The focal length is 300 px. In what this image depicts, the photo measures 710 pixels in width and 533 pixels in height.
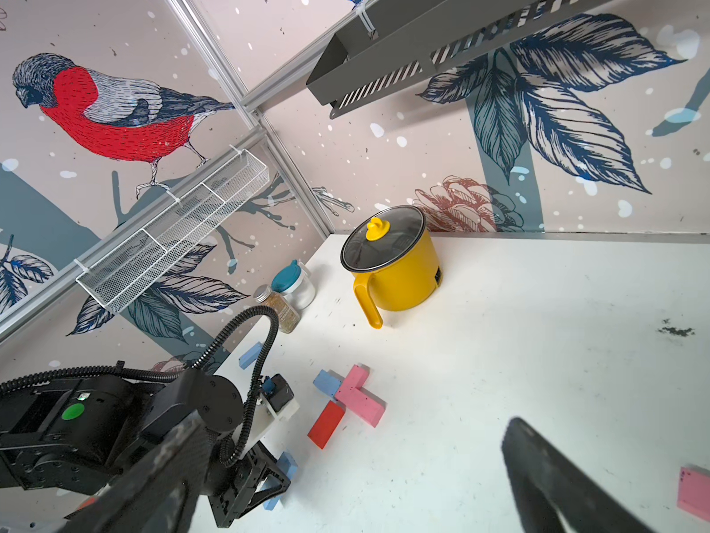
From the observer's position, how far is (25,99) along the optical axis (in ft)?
1.775

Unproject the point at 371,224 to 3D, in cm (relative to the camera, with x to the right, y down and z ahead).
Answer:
(2.9, -7.2, 53.8)

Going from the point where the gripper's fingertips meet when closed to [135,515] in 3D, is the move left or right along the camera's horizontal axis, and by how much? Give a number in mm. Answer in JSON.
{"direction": "left", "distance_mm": 49}

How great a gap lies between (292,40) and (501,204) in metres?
0.525

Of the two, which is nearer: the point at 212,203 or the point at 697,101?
the point at 697,101

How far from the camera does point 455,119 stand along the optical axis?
530 millimetres

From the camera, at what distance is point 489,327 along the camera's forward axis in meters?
0.463

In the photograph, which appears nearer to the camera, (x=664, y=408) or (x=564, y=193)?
(x=664, y=408)

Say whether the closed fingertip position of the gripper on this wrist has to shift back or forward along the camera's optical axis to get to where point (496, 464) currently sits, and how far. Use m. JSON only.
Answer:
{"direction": "forward", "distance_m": 0.246}

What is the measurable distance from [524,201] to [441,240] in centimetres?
17.5

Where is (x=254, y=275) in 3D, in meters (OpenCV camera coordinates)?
(-0.292, 0.024, 0.872)

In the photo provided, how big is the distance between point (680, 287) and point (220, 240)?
0.881m

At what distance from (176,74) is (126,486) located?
86.6 cm

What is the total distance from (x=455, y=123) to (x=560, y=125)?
16.1 cm

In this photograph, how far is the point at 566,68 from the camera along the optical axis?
1.304 feet

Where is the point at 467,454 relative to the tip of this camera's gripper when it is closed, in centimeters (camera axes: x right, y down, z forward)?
(13.5, 16.1, 26.7)

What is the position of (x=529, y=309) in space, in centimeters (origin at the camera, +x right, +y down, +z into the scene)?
(26.2, 6.0, 45.1)

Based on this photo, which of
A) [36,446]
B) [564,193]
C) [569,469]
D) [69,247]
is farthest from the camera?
[69,247]

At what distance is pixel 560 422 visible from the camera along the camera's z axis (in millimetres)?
339

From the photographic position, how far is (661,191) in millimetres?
423

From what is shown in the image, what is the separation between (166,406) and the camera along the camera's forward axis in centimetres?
27.4

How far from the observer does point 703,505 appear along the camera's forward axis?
245mm

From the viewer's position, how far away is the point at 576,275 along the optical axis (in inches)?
17.74

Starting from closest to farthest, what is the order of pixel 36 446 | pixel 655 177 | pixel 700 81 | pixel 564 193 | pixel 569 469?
1. pixel 569 469
2. pixel 36 446
3. pixel 700 81
4. pixel 655 177
5. pixel 564 193

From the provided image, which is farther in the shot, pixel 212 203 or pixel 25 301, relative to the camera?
pixel 212 203

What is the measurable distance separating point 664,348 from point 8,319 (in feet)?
3.229

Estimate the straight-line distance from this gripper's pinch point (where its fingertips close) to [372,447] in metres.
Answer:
0.380
